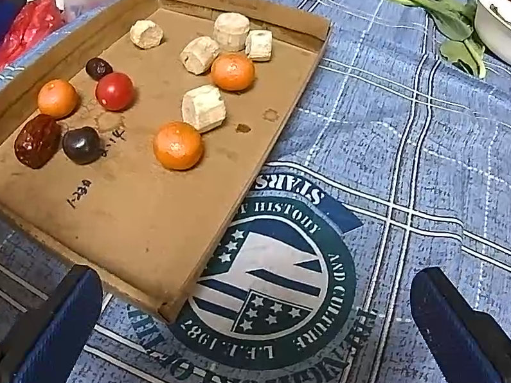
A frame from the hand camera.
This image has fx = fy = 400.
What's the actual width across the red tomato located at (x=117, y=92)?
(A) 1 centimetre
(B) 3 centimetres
B
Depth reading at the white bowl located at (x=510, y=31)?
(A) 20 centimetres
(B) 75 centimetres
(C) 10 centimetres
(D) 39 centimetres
D
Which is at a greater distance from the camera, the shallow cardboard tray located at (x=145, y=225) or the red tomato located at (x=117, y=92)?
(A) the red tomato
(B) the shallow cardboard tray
A
